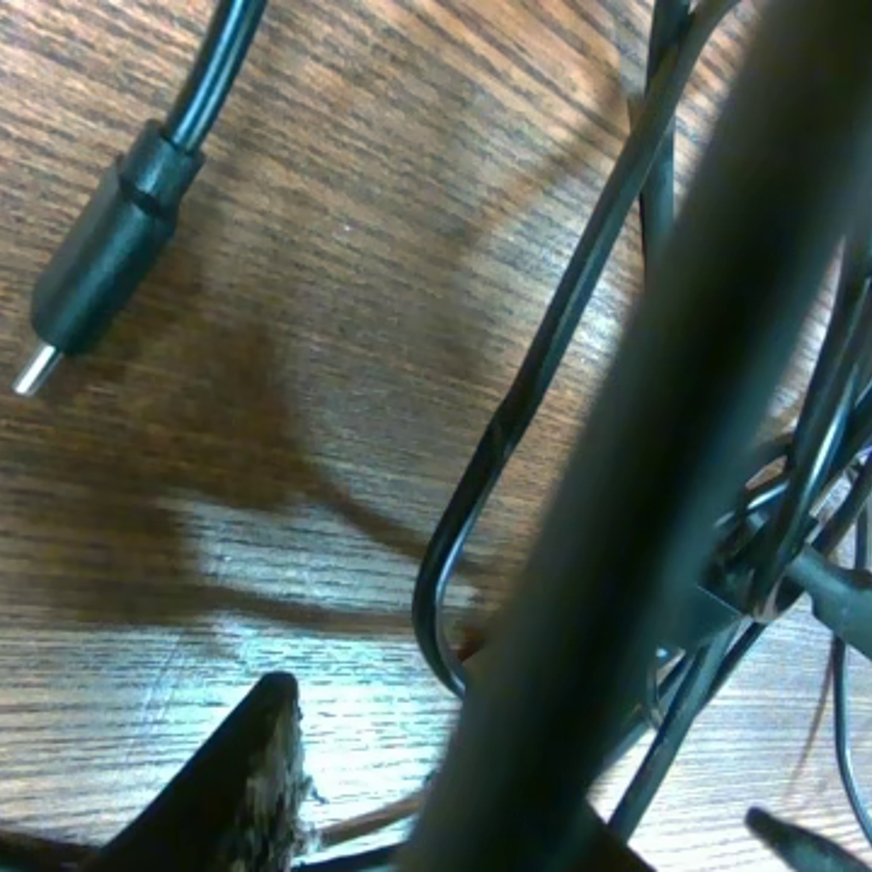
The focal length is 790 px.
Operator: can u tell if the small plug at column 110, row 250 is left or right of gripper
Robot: That's left.
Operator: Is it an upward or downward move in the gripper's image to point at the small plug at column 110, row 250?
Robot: Move up in the image.
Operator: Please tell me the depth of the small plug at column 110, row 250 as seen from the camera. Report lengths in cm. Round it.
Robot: Its depth is about 7 cm.
